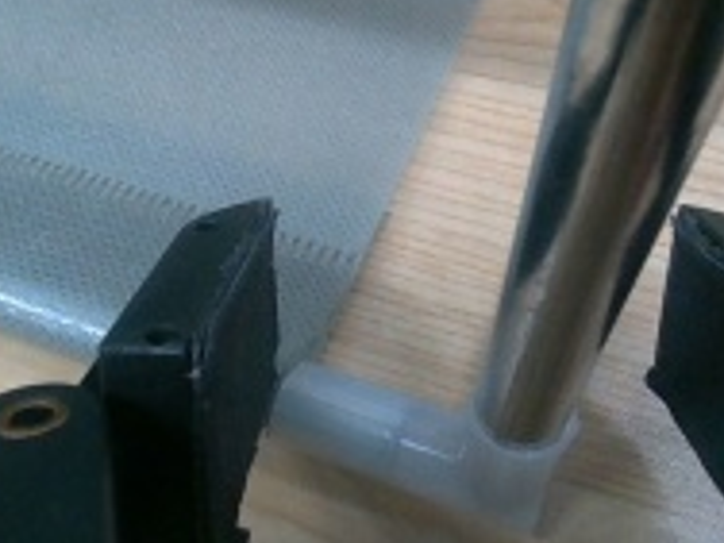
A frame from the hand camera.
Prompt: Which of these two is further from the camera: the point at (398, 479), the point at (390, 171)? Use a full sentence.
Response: For the point at (398, 479) versus the point at (390, 171), the deeper object is the point at (390, 171).

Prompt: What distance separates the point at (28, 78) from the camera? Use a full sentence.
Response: Relative to the camera, the point at (28, 78) sits at a depth of 0.152 m.

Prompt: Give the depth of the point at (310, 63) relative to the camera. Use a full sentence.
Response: The range from the camera to the point at (310, 63) is 0.154 m.

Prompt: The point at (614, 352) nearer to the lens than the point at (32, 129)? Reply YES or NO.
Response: YES.

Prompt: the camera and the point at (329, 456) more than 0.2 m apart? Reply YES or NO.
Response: NO.

